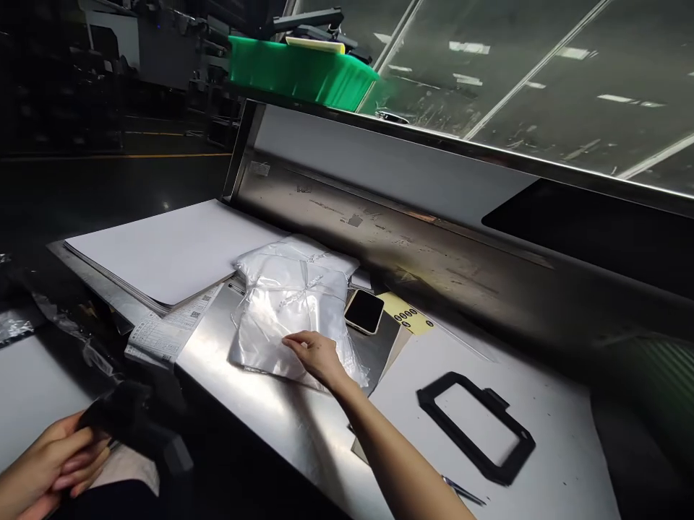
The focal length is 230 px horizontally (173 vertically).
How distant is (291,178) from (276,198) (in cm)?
9.2

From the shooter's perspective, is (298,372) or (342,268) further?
(342,268)

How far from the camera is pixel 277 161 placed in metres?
0.633

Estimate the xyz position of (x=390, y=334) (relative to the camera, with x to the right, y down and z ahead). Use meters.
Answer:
(0.081, 0.213, 0.584)

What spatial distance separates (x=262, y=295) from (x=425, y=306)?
1.474 ft

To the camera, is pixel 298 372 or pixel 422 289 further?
pixel 422 289

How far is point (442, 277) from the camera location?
733mm

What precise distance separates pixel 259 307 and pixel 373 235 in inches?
16.42

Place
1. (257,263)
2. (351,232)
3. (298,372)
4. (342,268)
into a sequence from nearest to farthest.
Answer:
(298,372) → (257,263) → (342,268) → (351,232)

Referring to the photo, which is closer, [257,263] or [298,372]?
[298,372]

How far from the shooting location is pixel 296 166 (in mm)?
635

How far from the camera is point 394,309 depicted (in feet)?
2.185

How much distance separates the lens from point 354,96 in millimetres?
466

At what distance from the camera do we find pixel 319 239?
750 millimetres

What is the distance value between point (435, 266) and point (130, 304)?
71.2cm

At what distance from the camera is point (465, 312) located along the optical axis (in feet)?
2.506

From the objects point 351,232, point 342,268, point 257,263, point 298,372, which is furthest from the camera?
point 351,232

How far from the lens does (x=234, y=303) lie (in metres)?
0.424

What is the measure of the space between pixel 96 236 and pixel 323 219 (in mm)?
592

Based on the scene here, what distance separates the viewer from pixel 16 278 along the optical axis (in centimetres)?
30.0

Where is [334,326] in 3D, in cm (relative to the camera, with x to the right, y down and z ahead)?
(-2.5, 17.2, 48.1)

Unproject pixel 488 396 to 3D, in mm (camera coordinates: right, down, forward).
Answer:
(232, 329, 568)

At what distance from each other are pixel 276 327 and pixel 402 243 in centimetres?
44.1
